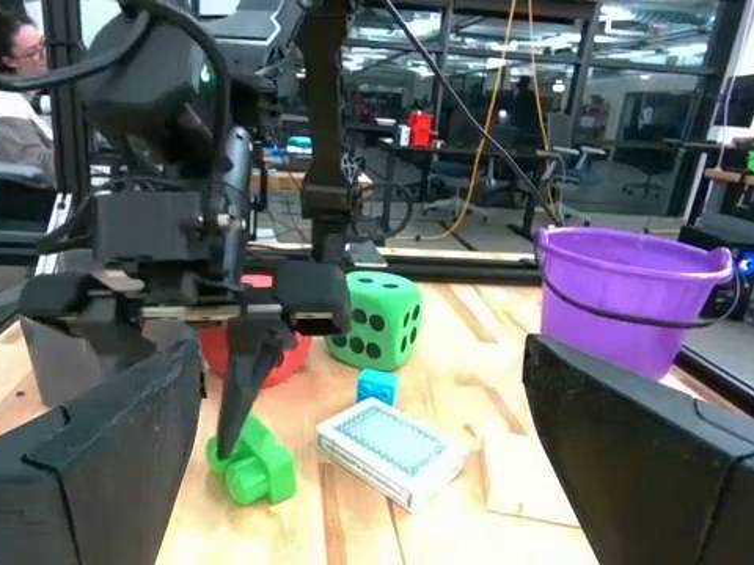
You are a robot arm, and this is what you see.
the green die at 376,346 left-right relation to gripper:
Right.
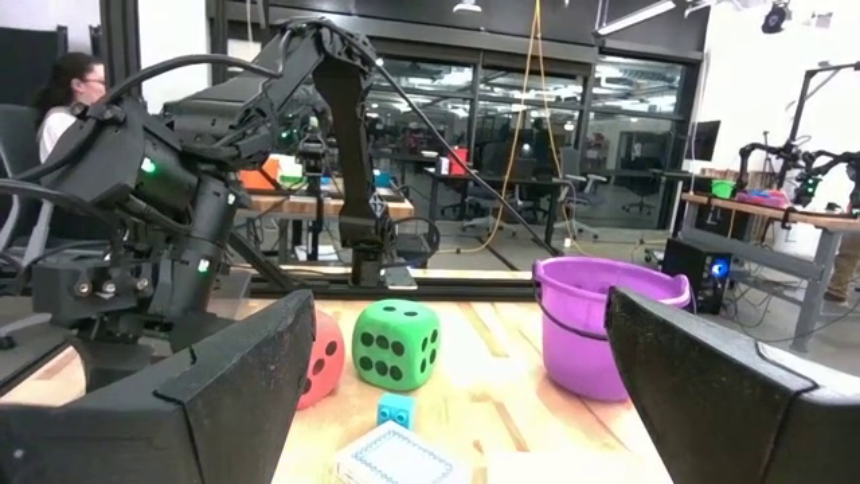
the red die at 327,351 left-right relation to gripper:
Left.
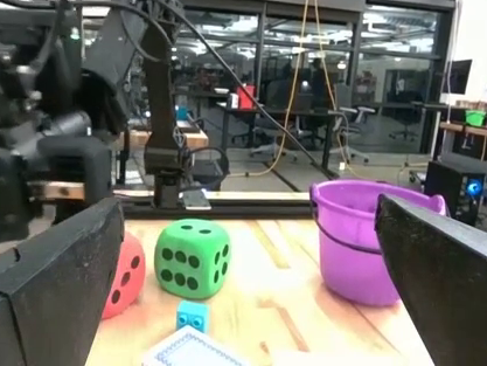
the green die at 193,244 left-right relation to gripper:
Left.
